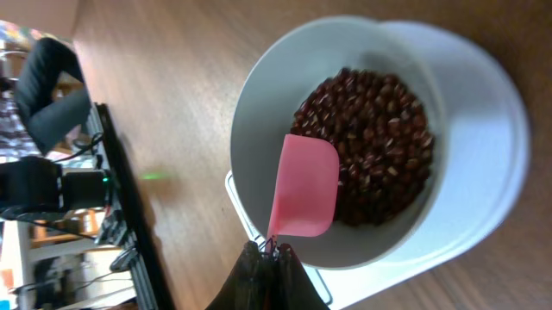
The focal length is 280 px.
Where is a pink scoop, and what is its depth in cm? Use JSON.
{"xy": [305, 195], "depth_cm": 11.5}
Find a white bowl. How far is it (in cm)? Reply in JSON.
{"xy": [338, 42], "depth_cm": 14.5}
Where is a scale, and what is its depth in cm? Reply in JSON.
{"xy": [486, 117], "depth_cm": 12.7}
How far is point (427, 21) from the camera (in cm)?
18.1
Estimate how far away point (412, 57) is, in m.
0.108
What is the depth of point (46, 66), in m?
1.455
